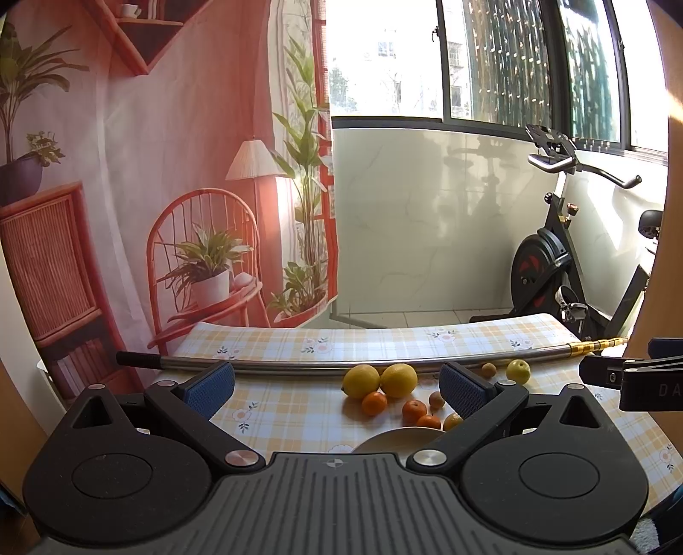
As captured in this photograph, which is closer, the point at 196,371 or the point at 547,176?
the point at 196,371

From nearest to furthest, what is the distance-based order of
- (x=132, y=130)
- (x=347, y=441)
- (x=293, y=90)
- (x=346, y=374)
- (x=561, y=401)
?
(x=561, y=401) < (x=347, y=441) < (x=346, y=374) < (x=132, y=130) < (x=293, y=90)

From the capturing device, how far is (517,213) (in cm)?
152.3

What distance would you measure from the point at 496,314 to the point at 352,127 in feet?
4.177

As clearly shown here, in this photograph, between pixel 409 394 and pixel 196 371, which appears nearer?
pixel 409 394

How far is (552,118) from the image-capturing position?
1.374 meters

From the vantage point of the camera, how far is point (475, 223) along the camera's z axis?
5.110ft

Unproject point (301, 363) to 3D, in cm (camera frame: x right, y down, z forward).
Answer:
(-6.2, 13.6, 56.4)

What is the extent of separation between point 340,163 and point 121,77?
43.49 inches

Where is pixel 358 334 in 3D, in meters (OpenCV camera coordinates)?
(0.051, 0.102, 0.699)

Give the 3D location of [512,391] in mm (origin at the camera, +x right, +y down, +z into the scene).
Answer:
(56, 32, 86)

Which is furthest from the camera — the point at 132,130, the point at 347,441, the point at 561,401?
the point at 132,130

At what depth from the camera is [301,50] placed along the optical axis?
97.7cm

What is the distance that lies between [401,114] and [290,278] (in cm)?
103.4

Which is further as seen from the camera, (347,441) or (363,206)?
(363,206)

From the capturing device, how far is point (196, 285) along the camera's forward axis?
83.9cm

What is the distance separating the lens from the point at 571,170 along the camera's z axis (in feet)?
3.170

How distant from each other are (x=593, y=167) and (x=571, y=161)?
0.456 metres

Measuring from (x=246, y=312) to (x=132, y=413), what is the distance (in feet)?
3.196

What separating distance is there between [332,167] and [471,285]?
1.003 m

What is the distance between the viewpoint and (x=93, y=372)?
572 mm

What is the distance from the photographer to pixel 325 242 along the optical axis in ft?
4.514

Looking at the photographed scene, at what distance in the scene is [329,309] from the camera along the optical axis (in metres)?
1.583
